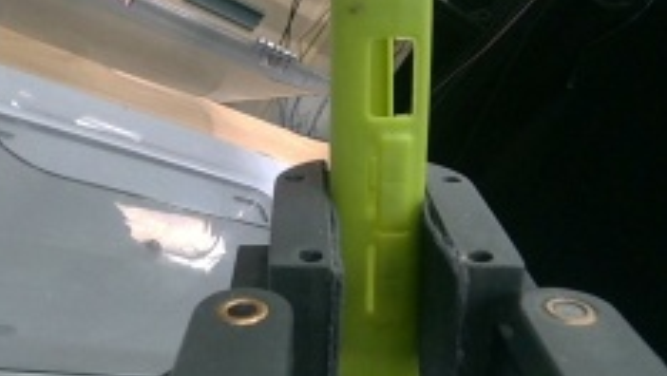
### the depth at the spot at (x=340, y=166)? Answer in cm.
9.3

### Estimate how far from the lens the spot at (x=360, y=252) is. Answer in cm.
9.4

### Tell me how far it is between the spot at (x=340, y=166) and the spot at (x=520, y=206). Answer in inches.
59.9

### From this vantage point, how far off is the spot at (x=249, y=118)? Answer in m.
0.400

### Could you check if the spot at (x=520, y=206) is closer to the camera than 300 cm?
Yes.

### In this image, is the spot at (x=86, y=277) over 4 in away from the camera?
Yes.

